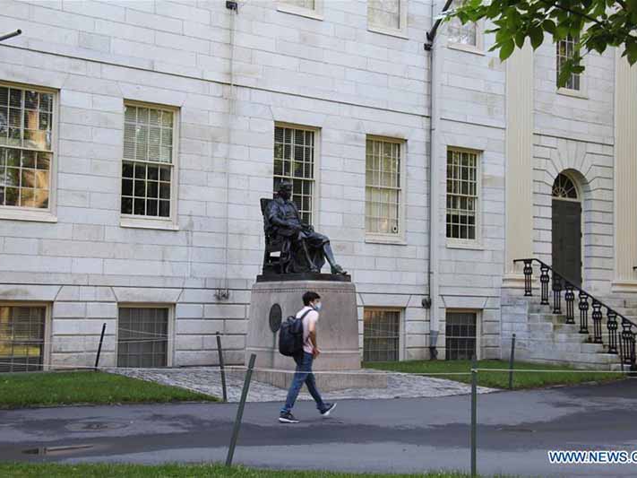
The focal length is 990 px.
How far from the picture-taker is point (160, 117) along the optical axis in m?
21.7

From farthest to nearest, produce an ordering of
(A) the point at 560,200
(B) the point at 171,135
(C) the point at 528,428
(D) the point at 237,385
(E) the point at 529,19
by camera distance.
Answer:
(A) the point at 560,200, (B) the point at 171,135, (D) the point at 237,385, (C) the point at 528,428, (E) the point at 529,19

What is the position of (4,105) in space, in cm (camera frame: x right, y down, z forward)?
(-619, -263, 1953)

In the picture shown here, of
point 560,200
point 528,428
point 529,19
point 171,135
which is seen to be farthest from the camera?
point 560,200

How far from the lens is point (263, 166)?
2290 centimetres

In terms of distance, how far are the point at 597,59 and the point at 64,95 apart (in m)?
16.4

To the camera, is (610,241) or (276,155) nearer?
(276,155)

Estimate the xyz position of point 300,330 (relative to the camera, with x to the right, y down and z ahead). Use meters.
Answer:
(-0.26, 1.33, 14.47)

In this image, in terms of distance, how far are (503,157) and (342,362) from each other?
11.1 metres

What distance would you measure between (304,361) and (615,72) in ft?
61.5

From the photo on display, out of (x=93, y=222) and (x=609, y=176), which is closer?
(x=93, y=222)

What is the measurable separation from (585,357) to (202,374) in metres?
9.58

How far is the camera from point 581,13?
29.8 feet

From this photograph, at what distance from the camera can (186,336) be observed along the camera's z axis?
70.9 feet

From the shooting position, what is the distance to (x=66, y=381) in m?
17.1

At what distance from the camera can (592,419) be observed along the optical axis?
1582cm

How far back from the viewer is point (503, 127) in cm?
2728

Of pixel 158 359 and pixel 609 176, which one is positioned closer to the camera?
pixel 158 359

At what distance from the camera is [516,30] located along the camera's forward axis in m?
8.84

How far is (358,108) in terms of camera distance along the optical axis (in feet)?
80.9

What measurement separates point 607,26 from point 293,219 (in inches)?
420

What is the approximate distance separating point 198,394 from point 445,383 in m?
5.65

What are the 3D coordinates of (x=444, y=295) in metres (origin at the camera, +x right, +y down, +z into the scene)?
(3.29, 1.47, 25.84)
